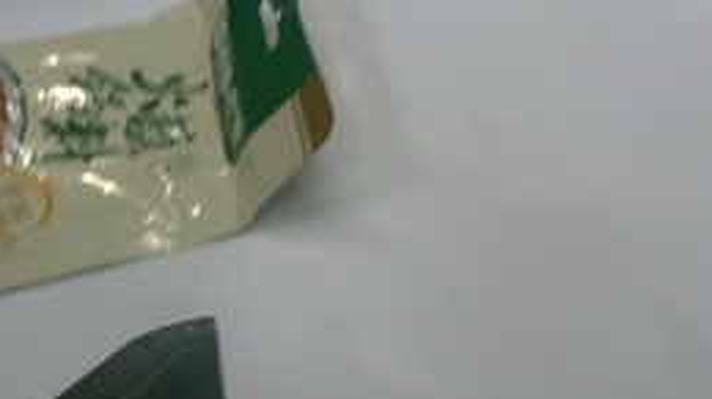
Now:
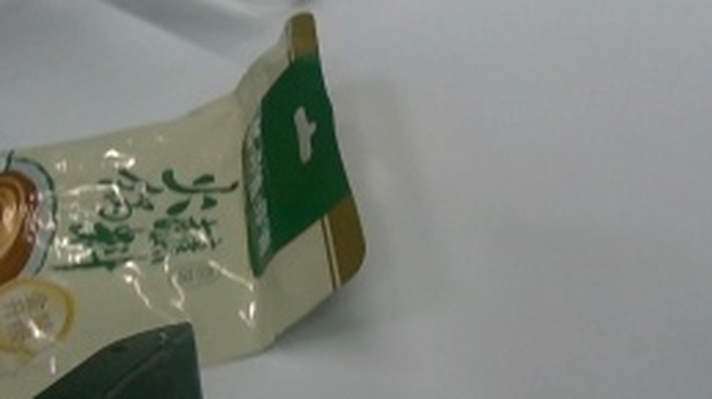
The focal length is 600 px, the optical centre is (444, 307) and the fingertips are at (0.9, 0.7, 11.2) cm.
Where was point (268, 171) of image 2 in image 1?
[237, 61]
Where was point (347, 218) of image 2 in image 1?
[316, 93]
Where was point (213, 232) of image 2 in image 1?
[187, 129]
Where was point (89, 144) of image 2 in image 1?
[52, 42]
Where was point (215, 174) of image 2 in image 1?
[185, 73]
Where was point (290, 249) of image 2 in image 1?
[262, 128]
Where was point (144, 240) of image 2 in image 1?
[118, 135]
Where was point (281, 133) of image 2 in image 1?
[248, 25]
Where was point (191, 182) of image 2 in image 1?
[161, 81]
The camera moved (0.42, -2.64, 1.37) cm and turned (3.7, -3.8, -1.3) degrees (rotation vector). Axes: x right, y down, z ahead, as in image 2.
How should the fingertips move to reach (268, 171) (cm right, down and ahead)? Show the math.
Match in image 1: (237, 61)
Lens distortion: small
With the camera's turn undone = (237, 61) rotated by (-3.7, 3.8, 1.3) degrees = (290, 106)
Parallax in y = 106 − 171 = -65 px
Pixels from centre = 106 − 307 = -201 px
Depth = (focal length × move down − pixels from centre × move ahead) / parallax = (600 × (-2.64) − (-201) × 1.37) / (-65) = (-1584 − (-275.37)) / (-65) = -1308.63 / (-65) = 20.1 cm
Right of the camera = (x − centre x) × depth / focal length = (268 − 444) × 20.1 / 600 = -5.9 cm
Down from the camera = (y − centre y) × depth / focal length = (171 − 307) × 20.1 / 600 = -4.6 cm
Offset = (right, down, depth) − fingertips = (-5.9, -4.6, 20.1) − (0.9, 0.7, 11.2) = (-6.8, -5.3, 8.9) cm
Would the fingertips close on that exact spot? no
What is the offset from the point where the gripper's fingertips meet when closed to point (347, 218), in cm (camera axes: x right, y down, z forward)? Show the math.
Match in image 1: (316, 93)
Lens distortion: small
With the camera's turn undone = (316, 93) rotated by (-3.7, 3.8, 1.3) degrees = (364, 136)
Parallax in y = 136 − 218 = -82 px
Pixels from centre = 136 − 307 = -171 px
Depth = (focal length × move down − pixels from centre × move ahead) / parallax = (600 × (-2.64) − (-171) × 1.37) / (-82) = (-1584 − (-234.27)) / (-82) = -1349.73 / (-82) = 16.5 cm
Right of the camera = (x − centre x) × depth / focal length = (347 − 444) × 16.5 / 600 = -2.7 cm
Down from the camera = (y − centre y) × depth / focal length = (218 − 307) × 16.5 / 600 = -2.4 cm
Offset = (right, down, depth) − fingertips = (-2.7, -2.4, 16.5) − (0.9, 0.7, 11.2) = (-3.6, -3.1, 5.3) cm
Would the fingertips close on that exact spot? no
